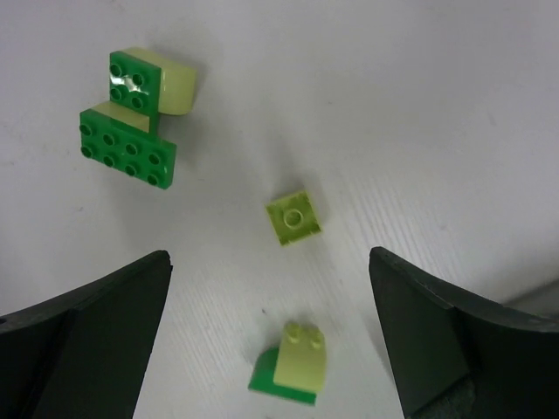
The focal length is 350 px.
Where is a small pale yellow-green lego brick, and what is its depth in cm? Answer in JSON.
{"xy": [301, 357], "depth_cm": 22.6}
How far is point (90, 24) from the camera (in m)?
0.26
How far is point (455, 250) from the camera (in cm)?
24.9
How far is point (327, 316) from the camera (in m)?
0.26
